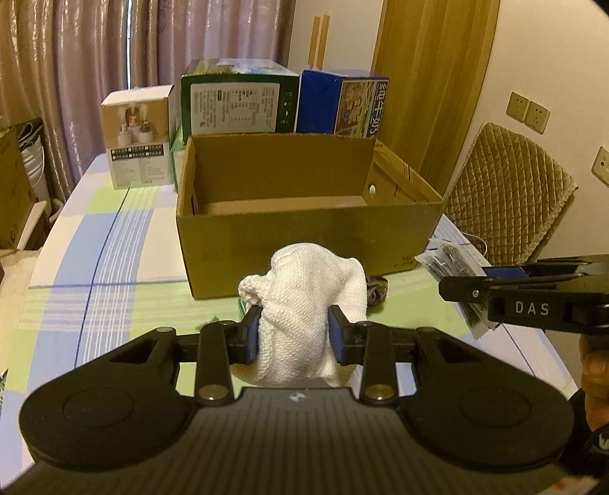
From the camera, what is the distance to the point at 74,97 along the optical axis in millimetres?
979

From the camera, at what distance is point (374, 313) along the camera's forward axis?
0.36 metres

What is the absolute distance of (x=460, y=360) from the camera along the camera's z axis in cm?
7.3

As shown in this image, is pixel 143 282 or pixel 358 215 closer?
pixel 358 215

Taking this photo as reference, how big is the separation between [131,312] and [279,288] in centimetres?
27.5

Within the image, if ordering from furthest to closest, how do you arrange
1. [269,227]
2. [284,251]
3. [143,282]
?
1. [143,282]
2. [269,227]
3. [284,251]

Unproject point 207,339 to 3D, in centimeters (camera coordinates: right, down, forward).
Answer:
(-3.0, 3.2, 8.6)

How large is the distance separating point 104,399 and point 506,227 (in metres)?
1.02

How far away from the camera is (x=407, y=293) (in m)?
0.39

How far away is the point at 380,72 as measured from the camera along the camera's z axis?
2.218 ft

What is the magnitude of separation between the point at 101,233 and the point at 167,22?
47.55 inches

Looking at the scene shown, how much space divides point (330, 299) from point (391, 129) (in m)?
0.82

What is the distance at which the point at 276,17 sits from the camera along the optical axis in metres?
1.10

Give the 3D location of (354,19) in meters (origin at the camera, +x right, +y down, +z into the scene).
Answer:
(0.180, -0.695, 0.674)

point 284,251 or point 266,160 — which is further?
point 266,160

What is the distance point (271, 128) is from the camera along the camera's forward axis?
48.2cm

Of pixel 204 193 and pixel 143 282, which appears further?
pixel 204 193

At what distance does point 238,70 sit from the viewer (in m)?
0.42

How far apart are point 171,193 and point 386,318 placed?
436 mm

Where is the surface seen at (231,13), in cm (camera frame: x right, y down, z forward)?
(-32.5, -111.7, 103.3)

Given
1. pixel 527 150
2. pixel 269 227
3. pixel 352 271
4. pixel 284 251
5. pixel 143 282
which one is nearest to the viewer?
pixel 284 251

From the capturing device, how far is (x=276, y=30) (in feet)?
3.76

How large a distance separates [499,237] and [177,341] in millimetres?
998
